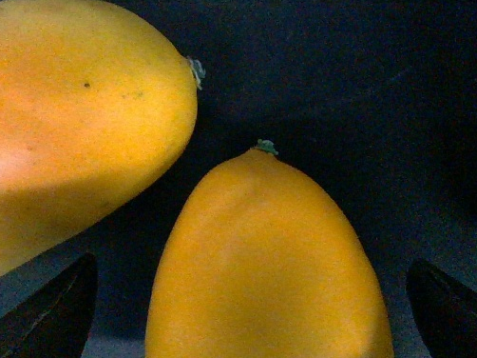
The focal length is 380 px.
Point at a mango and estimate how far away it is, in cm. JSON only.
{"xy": [268, 296], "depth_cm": 7.3}
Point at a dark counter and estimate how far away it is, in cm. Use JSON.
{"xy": [344, 67], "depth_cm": 12.3}
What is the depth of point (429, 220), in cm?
12.1
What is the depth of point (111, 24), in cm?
8.3
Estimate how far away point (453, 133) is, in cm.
12.2
